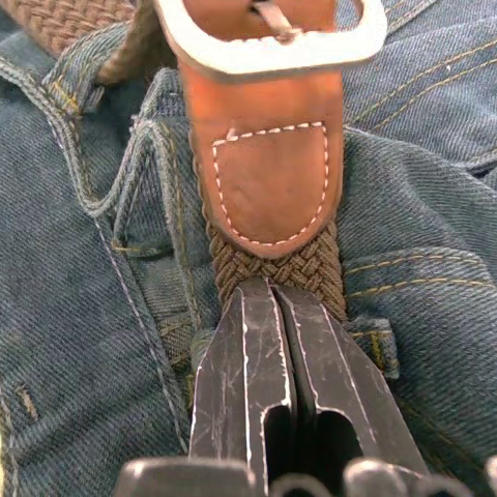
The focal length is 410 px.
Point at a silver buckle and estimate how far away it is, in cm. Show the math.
Position in the image: (271, 57)
Edge pixels: (168, 40), (383, 40)
Apparent size = 383 - 168 = 215 px
Physical size: about 4.2 cm
Distance from the camera = focal length * physical size / apparent size = 410 * 4.2 / 215 = 8.0 cm
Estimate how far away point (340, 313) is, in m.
0.096
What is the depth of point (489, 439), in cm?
7.7
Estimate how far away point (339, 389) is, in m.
0.061
